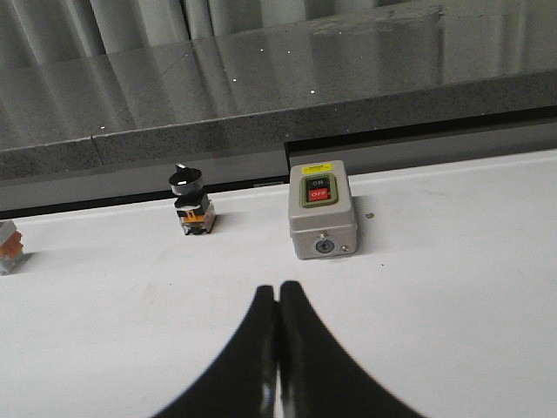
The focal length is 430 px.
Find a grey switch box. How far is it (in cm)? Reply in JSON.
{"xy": [322, 217], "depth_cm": 36.7}
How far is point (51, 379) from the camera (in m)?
0.326
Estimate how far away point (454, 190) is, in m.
0.451
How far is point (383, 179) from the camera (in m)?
0.496
